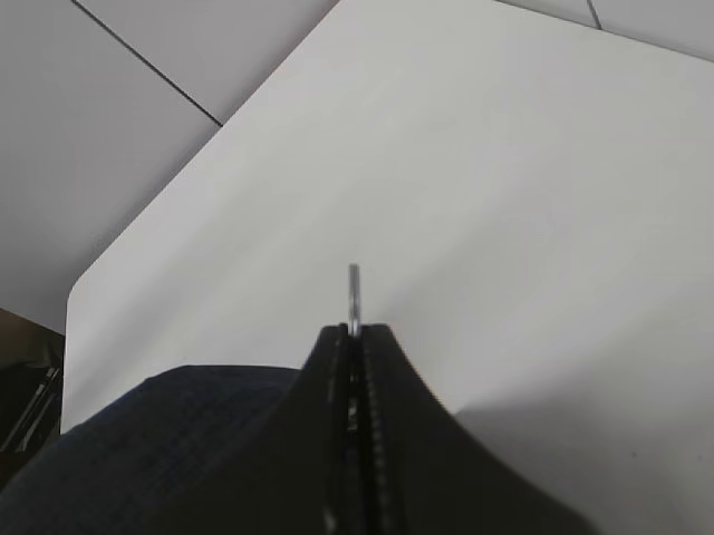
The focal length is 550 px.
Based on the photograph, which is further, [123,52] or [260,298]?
[123,52]

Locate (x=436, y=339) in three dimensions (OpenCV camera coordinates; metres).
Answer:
(0.048, 0.058, 0.342)

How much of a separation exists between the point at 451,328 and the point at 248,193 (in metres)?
0.328

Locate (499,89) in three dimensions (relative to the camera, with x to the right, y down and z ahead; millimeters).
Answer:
(108, -122, 427)

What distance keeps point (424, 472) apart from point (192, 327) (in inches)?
19.09

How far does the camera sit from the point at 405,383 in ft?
0.298

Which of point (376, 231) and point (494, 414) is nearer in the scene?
point (494, 414)

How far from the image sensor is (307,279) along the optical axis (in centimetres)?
45.1

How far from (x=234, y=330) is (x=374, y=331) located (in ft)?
1.255

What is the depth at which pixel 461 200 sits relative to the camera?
39.0 cm

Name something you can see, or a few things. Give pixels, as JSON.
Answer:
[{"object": "ring", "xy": [354, 297]}]

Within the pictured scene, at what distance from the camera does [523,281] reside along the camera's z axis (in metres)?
0.324

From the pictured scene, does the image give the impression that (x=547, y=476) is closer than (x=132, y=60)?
Yes

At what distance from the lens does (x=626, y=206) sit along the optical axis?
1.011 ft

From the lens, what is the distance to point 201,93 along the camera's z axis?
0.703 metres

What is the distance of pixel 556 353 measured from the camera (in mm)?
289

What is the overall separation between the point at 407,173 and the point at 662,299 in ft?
0.725

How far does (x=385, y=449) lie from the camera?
0.240ft
